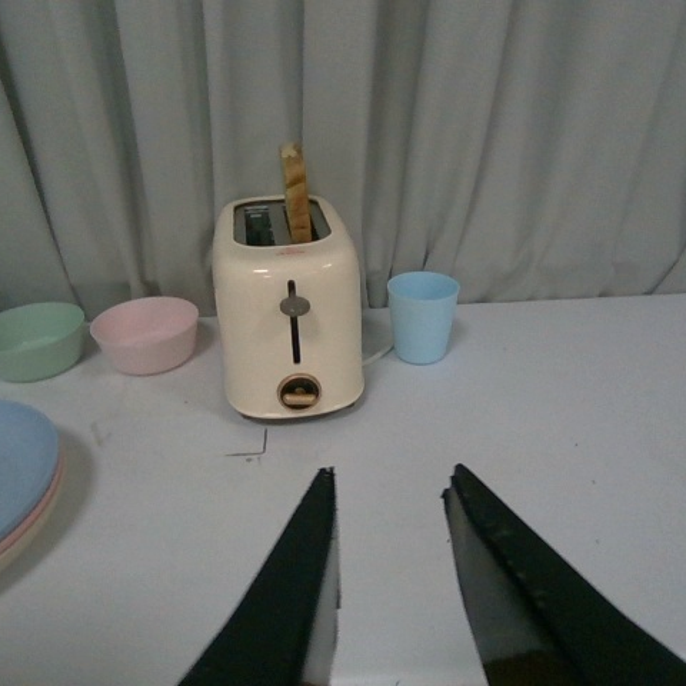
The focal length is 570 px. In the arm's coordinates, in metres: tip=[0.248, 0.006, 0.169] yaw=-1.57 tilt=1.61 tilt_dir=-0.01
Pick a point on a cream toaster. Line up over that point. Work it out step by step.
Cream toaster: at (286, 293)
Going straight down, the gripper lands: below the image
Error right in the image ≈ -0.039 m
Error up in the image ≈ 0.359 m
Image right, in the arm's axes = (cos(yaw), sin(yaw)) = (cos(-1.57), sin(-1.57)) = (0.001, -1.000)
Image up, in the arm's axes = (-sin(yaw), cos(yaw)) = (1.000, 0.001)
Move = error right × image right + error up × image up = -0.039 × (0.001, -1.000) + 0.359 × (1.000, 0.001) = (0.359, 0.039) m
Goal = tip + move = (0.248, 0.006) + (0.359, 0.039) = (0.607, 0.045) m
Length of the move = √(0.359² + 0.039²) = 0.361 m
Lined up to begin with (within 0.02 m)? 0.361 ≥ 0.02, so no
